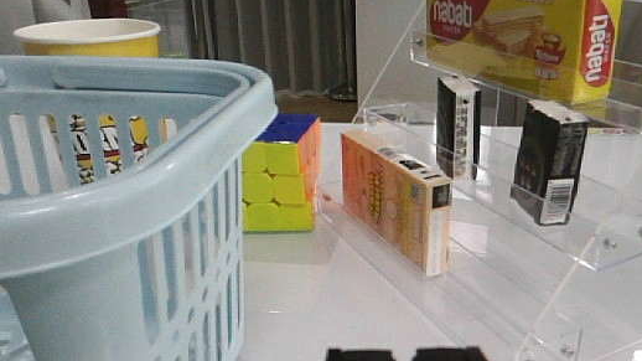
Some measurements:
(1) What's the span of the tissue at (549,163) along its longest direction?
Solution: 0.081 metres.
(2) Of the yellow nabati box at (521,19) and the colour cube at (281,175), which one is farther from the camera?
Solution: The colour cube.
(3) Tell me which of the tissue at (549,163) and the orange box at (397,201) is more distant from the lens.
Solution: The orange box.
